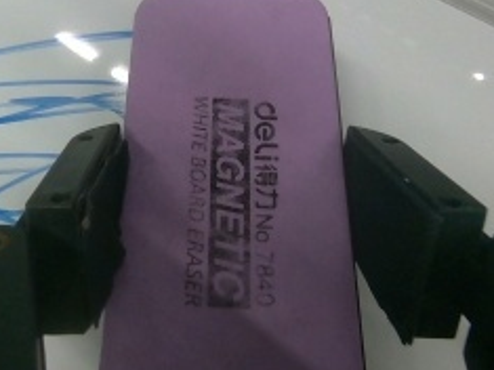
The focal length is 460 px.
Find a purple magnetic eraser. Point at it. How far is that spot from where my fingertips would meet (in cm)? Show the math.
Where the fingertips would meet: pixel (222, 165), depth ≈ 11.2 cm
Purple magnetic eraser: pixel (232, 318), depth ≈ 7.8 cm
Forward = object depth - fingertip depth = 7.8 - 11.2 = -3.4 cm
Right of the fingertips ≈ -0.1 cm
Down from the fingertips ≈ 2.4 cm
Total distance = sqrt(forward^2 + right^2 + down^2) = sqrt((-3.4)^2 + (-0.1)^2 + 2.4^2) = 4.2 cm
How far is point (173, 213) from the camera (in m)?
0.09
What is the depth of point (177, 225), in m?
0.08
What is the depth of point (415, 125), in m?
0.14
